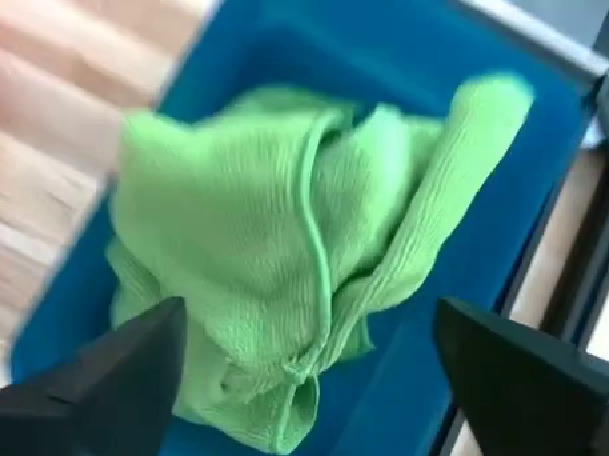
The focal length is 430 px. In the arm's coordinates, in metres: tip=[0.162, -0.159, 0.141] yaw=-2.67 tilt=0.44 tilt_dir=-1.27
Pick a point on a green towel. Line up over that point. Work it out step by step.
Green towel: pixel (280, 254)
Where the gripper would land: (290, 301)
Offset right in the picture ≈ -0.004 m
Offset up in the picture ≈ 0.017 m
Picture right, in the arm's axes = (cos(yaw), sin(yaw)) = (cos(-2.67), sin(-2.67)) = (-0.891, -0.454)
Picture up, in the arm's axes = (-sin(yaw), cos(yaw)) = (0.454, -0.891)
Move = offset right * picture right + offset up * picture up = -0.004 * (-0.891, -0.454) + 0.017 * (0.454, -0.891) = (0.011, -0.013) m
Target = tip + move = (0.162, -0.159) + (0.011, -0.013) = (0.173, -0.172) m
Length of the move = sqrt(0.011^2 + (-0.013)^2) = 0.017 m
Lined up already (within 0.02 m)? 0.017 < 0.02, so yes
